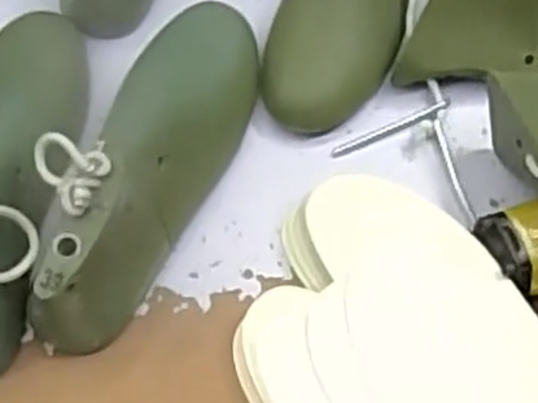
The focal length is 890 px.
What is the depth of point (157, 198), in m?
0.505
